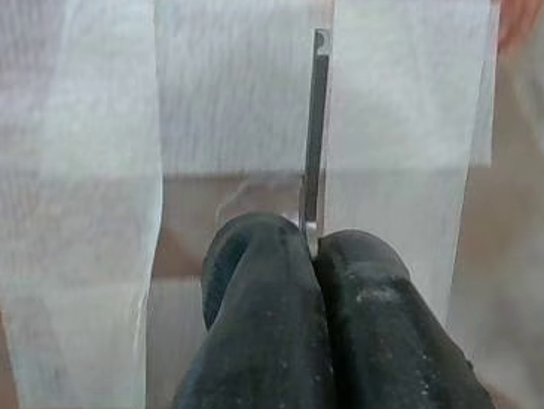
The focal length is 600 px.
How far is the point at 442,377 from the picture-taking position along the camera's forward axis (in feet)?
0.194

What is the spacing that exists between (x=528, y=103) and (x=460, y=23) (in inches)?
1.05

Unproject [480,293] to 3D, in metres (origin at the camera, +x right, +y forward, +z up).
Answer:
(0.054, 0.155, -0.023)

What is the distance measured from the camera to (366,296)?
0.070 m

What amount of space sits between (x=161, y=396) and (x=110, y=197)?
51 mm

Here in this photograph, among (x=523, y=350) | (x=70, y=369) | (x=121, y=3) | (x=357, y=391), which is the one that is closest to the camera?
(x=357, y=391)

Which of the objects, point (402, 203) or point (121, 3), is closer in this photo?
point (121, 3)

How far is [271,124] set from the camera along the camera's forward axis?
12.5 cm

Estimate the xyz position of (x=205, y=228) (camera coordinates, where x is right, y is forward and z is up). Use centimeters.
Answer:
(-1.4, 12.9, -0.5)

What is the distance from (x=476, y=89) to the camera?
0.134 m

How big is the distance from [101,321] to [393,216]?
0.229ft

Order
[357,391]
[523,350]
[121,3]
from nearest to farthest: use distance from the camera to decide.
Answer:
1. [357,391]
2. [121,3]
3. [523,350]

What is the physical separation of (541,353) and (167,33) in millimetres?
135

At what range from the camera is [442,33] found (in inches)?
5.02

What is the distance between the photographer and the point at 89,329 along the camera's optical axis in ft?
0.428

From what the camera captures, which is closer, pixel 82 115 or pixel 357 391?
pixel 357 391

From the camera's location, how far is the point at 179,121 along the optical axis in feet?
0.395

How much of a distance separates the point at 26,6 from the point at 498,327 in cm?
13.6

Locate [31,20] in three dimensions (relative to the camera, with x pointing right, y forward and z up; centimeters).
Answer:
(-4.3, 10.9, 3.3)

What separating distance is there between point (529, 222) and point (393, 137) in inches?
1.86

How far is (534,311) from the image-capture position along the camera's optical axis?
163mm

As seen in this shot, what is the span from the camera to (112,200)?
12.2 centimetres

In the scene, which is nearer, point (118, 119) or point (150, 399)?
point (118, 119)
